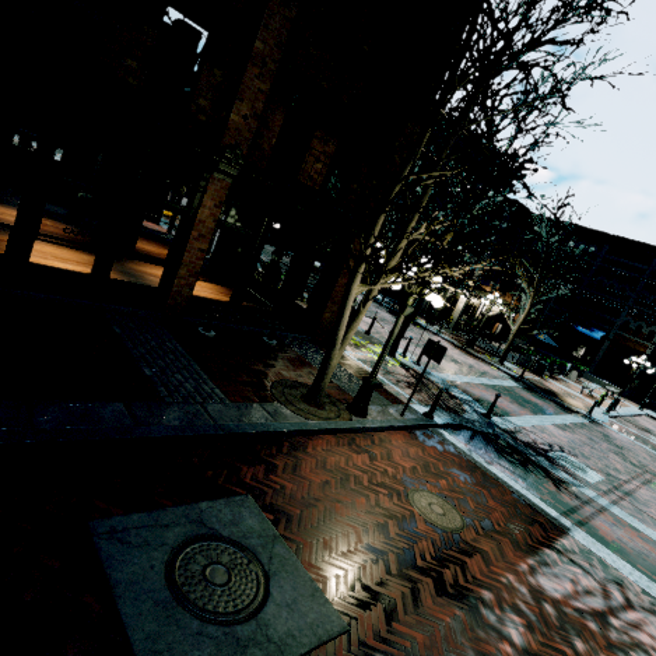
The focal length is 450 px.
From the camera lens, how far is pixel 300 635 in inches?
168

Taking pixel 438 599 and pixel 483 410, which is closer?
pixel 438 599

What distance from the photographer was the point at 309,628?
4.38 meters

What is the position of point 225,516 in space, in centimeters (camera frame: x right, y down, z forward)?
(-124, 229, 534)

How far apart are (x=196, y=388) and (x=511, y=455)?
858 centimetres

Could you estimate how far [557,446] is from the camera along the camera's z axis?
14.8m

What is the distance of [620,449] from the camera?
18.4 m

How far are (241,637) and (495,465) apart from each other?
834 centimetres

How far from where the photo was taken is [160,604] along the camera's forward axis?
155 inches

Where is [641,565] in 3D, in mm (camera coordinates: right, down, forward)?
(6074, 4647, 8879)

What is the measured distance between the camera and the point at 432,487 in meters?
8.36

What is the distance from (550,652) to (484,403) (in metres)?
11.2

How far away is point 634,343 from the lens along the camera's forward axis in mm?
39275

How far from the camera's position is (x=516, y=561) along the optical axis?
715 cm

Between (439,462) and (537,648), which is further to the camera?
(439,462)

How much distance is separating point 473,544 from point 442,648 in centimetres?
245

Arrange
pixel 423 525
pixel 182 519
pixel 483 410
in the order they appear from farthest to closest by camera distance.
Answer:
pixel 483 410 > pixel 423 525 > pixel 182 519

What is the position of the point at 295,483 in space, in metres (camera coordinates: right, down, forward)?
(-0.49, 2.33, 6.63)

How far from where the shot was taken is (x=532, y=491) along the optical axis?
1017 cm

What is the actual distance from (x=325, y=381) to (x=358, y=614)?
192 inches

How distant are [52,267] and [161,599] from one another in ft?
23.5

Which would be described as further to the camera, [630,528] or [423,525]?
[630,528]

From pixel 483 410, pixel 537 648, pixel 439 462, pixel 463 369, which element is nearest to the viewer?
pixel 537 648
